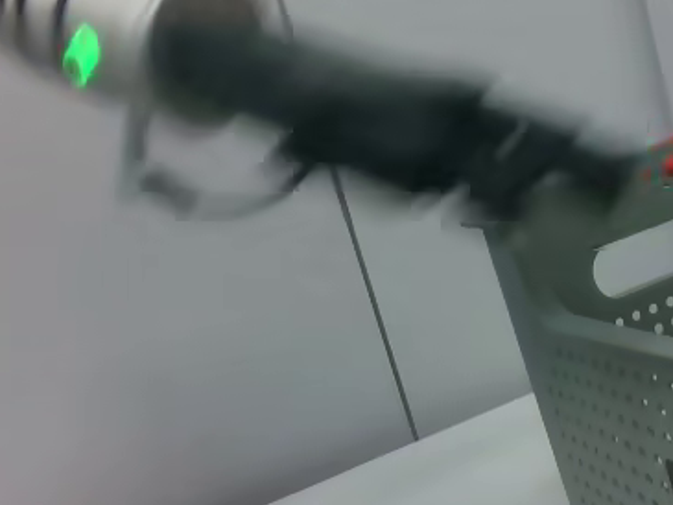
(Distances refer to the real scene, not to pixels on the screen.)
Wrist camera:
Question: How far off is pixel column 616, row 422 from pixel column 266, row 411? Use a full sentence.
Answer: Pixel column 266, row 411 and pixel column 616, row 422 sit about 46.4 cm from each other.

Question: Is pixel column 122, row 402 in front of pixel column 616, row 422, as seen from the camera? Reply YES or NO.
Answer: NO

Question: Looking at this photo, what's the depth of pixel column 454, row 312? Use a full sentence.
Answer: Seen from the camera, pixel column 454, row 312 lies at a depth of 87.1 cm.

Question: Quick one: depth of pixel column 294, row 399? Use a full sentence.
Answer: Pixel column 294, row 399 lies at roughly 84.3 cm from the camera.

